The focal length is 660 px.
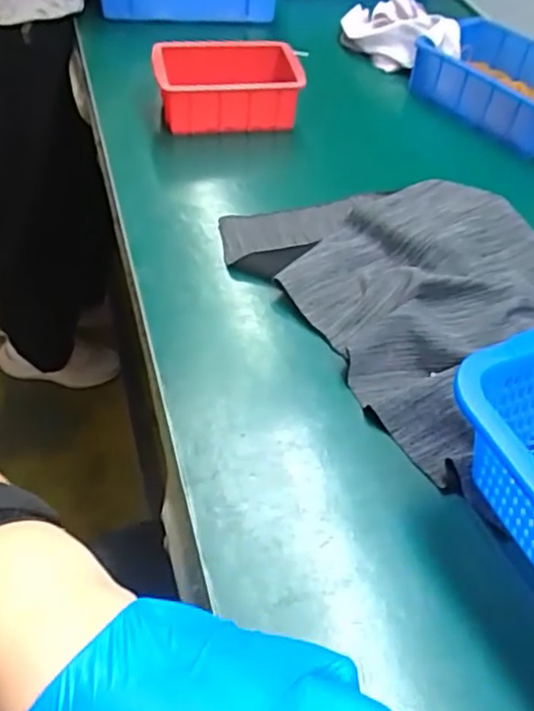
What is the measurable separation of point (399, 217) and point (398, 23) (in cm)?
35.5

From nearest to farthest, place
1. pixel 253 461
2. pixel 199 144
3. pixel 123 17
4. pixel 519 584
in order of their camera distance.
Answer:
pixel 519 584
pixel 253 461
pixel 199 144
pixel 123 17

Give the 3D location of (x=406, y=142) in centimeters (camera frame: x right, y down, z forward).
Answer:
(16.8, -25.3, 78.3)

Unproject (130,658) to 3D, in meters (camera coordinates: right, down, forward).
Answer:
(-0.046, 0.103, 0.223)

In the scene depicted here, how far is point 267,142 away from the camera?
704mm

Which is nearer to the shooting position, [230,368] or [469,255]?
[230,368]

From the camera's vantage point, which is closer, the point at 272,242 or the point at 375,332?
the point at 375,332

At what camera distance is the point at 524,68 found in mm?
794

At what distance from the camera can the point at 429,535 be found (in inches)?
16.27

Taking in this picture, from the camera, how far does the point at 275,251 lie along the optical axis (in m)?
0.567

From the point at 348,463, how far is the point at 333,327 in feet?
0.409

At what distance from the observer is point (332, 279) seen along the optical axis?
21.42 inches

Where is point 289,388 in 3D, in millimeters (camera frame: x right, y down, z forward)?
(17, 24, 479)

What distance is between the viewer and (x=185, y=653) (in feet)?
0.751

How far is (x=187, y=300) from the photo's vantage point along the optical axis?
1.744ft

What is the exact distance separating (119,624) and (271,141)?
1.885 ft

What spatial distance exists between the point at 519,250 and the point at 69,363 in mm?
1067

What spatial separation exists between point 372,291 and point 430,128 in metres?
0.336

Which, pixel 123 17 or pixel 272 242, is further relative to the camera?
pixel 123 17

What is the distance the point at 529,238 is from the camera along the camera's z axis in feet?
1.873

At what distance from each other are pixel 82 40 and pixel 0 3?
0.338 ft

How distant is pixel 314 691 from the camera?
231 millimetres

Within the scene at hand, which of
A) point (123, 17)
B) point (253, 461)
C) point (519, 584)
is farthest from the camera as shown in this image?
point (123, 17)
